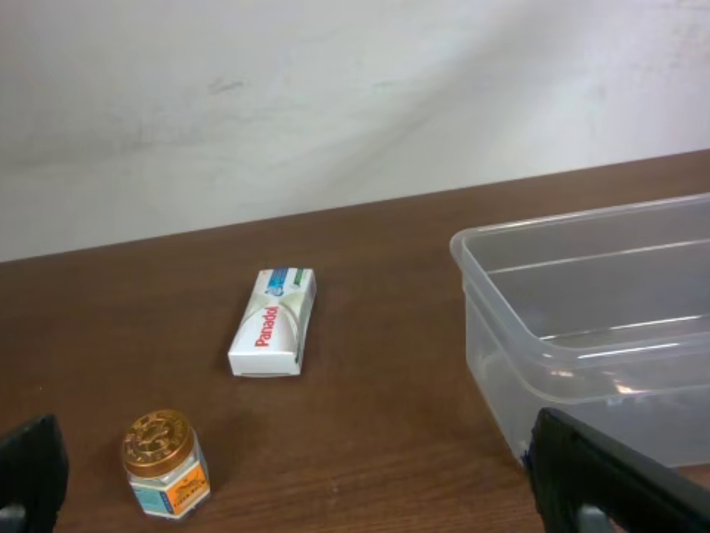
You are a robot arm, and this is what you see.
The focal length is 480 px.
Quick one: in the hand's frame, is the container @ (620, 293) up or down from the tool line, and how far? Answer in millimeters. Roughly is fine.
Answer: down 94 mm
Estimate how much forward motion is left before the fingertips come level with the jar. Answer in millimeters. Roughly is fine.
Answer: 107 mm
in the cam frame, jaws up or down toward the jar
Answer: down
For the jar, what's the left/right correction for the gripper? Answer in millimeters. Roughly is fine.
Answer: left 71 mm
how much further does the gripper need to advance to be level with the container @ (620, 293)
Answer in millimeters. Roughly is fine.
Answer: 227 mm
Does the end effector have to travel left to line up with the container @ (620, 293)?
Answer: no
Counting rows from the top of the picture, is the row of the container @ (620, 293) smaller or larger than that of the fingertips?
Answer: smaller
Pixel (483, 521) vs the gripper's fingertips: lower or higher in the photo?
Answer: lower
